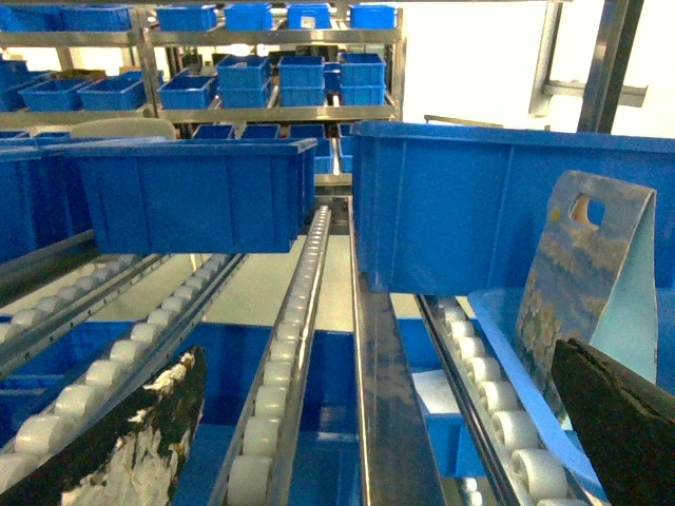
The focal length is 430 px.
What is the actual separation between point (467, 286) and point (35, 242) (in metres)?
0.618

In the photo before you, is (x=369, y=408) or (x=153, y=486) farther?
(x=369, y=408)

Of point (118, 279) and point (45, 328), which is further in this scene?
point (118, 279)

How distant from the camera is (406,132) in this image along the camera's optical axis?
1.253ft

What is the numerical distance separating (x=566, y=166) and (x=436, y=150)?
0.412 feet

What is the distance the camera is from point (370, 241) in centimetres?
43.3

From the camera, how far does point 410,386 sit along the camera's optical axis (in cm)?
28.7

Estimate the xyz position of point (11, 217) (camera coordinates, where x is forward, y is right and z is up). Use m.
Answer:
(0.577, -0.463, 0.061)

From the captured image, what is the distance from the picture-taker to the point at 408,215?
1.359 ft

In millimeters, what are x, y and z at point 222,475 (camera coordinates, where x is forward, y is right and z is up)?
(256, -77, -130)

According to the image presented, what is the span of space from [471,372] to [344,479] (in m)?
0.301

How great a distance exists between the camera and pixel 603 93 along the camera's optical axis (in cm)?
82.8

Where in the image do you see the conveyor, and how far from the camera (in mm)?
(285, 348), 396 mm

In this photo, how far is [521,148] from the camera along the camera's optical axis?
1.284 ft

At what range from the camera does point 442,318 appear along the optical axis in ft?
1.527

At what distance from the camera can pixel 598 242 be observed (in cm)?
26.4

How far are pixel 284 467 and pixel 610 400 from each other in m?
0.237

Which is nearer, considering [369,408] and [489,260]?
[369,408]
